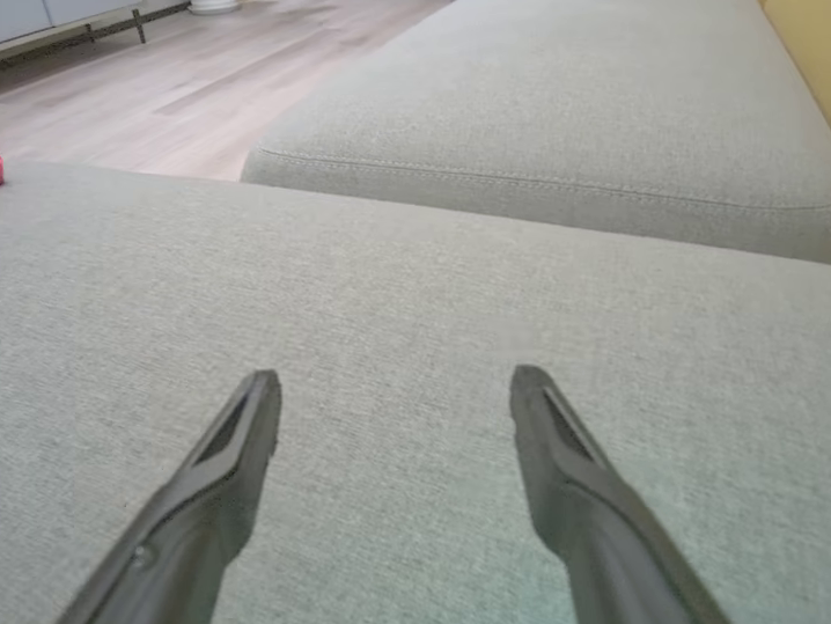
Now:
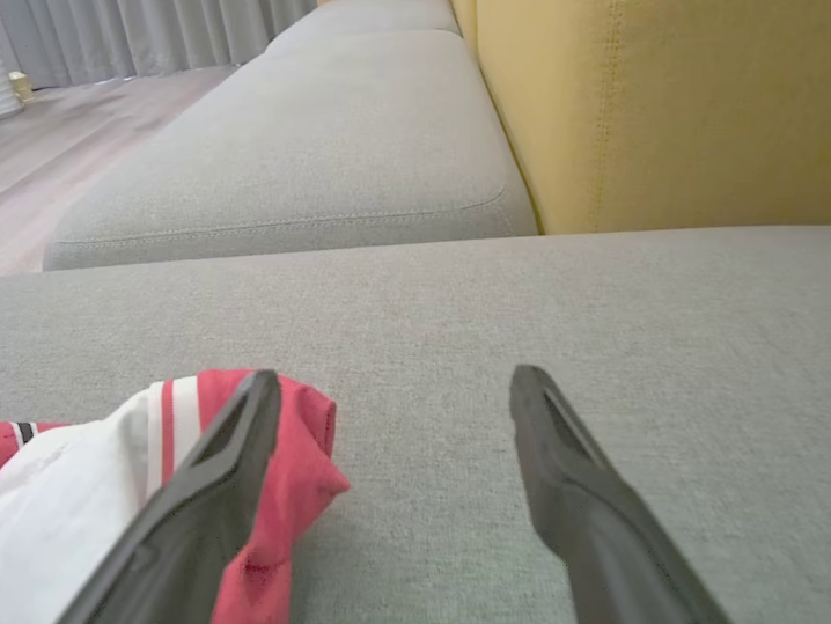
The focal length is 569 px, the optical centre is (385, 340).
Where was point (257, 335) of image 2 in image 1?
[544, 357]
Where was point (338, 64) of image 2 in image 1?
out of view
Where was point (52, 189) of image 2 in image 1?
[253, 91]
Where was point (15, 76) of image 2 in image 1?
out of view
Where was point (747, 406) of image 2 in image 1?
out of view
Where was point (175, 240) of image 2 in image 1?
[393, 173]
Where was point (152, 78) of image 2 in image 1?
out of view
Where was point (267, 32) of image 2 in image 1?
out of view
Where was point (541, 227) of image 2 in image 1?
out of view
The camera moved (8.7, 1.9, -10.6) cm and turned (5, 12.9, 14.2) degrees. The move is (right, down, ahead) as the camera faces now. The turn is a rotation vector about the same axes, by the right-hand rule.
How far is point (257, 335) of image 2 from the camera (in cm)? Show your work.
Same point in image 1: (544, 357)
Lens distortion: small
Corrected for the turn = (544, 357) rotated by (-5, -12.9, -14.2) degrees = (419, 382)
Shift in x = 419 − 257 = 162 px
Pixels from centre = 419 − 385 = 34 px
Depth = (focal length × move right − pixels from centre × move ahead) ÷ shift = (569 × 8.7 − 34 × (-10.6)) ÷ 162 = (4950.3 − (-360.4)) ÷ 162 = 5310.7 ÷ 162 = 32.8 cm
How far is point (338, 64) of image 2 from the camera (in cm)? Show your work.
Same point in image 1: out of view, so can't triangulate
Depth ≈ 105.3 cm
